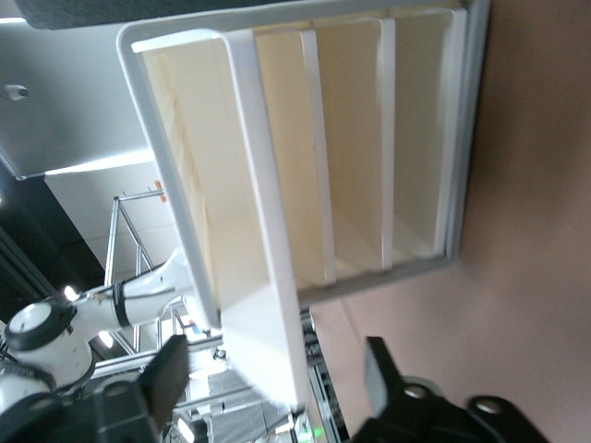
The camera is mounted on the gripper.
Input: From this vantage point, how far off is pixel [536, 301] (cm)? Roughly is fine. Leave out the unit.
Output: 31
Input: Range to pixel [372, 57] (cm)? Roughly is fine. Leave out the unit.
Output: 32
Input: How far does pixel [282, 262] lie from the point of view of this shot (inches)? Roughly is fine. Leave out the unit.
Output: 11
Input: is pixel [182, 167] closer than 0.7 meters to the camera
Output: Yes.
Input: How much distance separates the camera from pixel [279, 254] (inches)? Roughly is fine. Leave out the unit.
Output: 11
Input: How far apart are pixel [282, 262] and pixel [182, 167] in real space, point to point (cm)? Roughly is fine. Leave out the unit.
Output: 14
